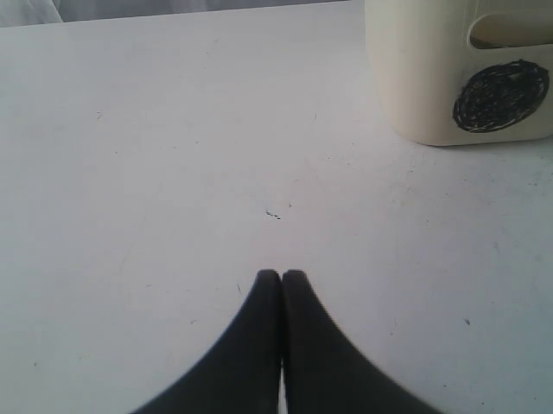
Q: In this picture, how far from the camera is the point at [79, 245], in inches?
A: Approximately 13.0 in
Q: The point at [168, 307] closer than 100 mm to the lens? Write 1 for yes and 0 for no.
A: 0
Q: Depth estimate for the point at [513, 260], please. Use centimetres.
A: Approximately 28.5 cm
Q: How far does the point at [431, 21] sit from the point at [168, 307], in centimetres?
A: Approximately 26.3 cm
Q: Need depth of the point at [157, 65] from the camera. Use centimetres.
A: Approximately 55.2 cm
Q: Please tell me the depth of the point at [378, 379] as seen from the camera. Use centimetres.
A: Approximately 6.9 cm
